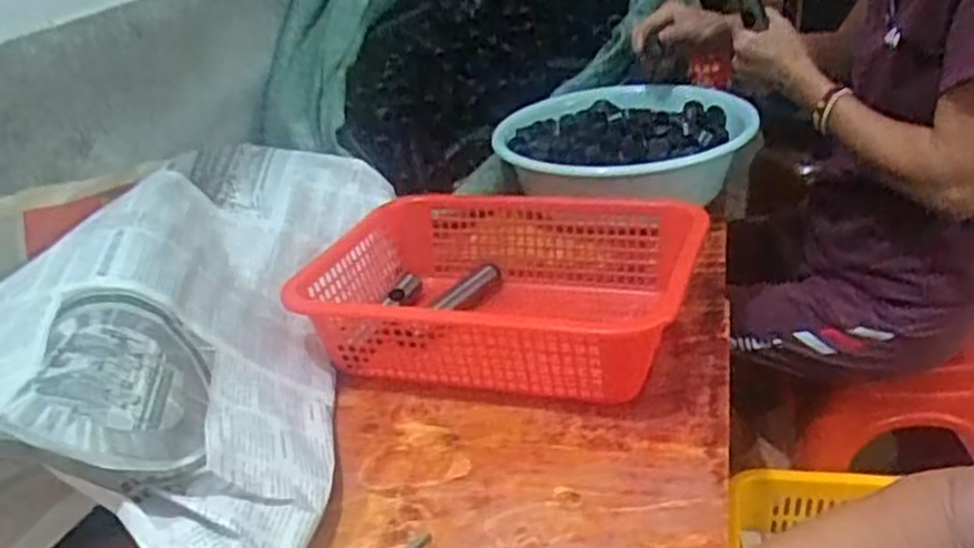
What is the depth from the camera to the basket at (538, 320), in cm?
72.9
